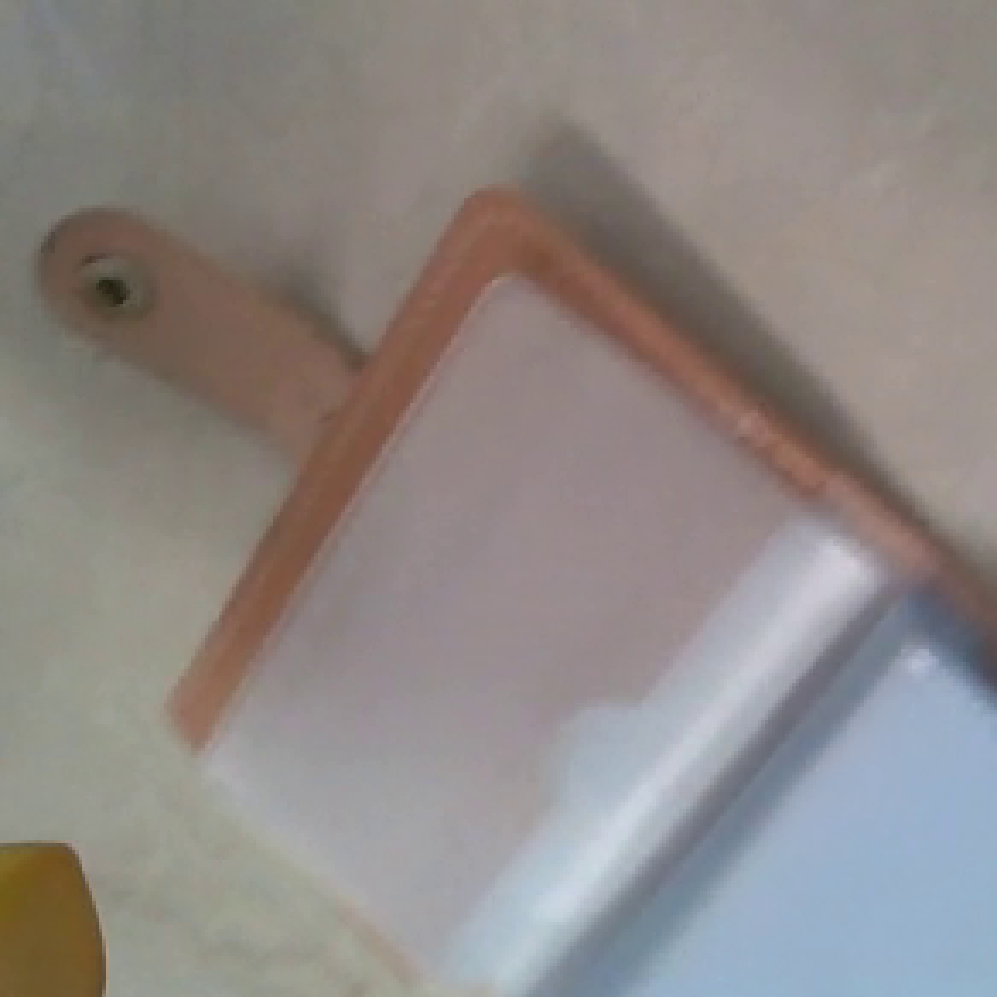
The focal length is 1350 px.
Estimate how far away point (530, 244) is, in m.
0.177
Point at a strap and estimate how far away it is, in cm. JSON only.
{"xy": [124, 281], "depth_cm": 20.3}
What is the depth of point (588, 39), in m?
0.174
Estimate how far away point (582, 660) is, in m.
0.184
